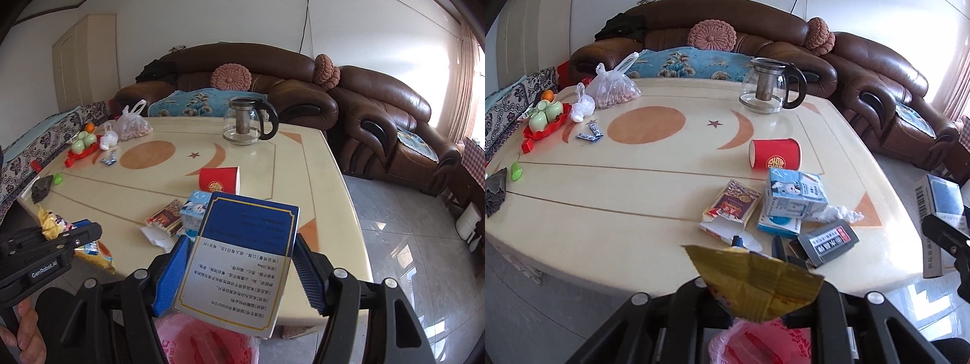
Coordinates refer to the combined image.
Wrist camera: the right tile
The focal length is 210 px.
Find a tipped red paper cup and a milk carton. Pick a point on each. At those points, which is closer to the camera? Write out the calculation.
Tipped red paper cup: pixel (775, 155), depth: about 36.7 cm
Milk carton: pixel (794, 194), depth: about 27.7 cm
Comparison: 27.7 < 36.7
Answer: milk carton
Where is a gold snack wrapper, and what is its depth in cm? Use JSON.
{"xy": [758, 286], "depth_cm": 6.2}
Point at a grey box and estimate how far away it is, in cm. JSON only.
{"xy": [828, 242], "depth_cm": 28.1}
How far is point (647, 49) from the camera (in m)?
1.218
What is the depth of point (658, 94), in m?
0.572
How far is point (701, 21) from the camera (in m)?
1.145
